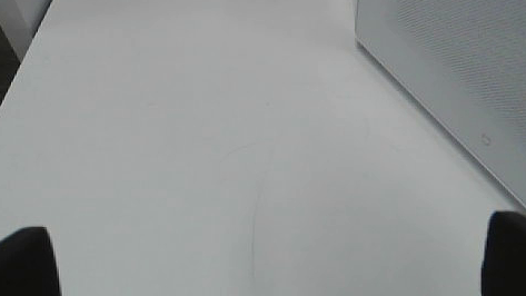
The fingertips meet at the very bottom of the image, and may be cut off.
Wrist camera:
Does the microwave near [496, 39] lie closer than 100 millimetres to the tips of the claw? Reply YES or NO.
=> NO
